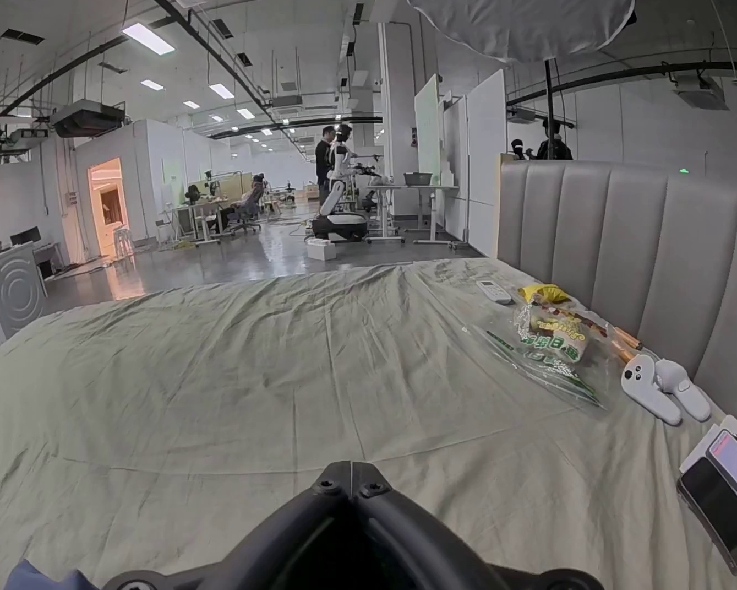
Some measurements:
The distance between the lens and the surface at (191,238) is 5.460 m.
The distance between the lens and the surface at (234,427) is 0.350 m.
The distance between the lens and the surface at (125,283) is 3.350 m.
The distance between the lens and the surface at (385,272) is 0.962 m.
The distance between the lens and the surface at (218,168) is 6.570 m.
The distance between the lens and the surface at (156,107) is 5.558 m.
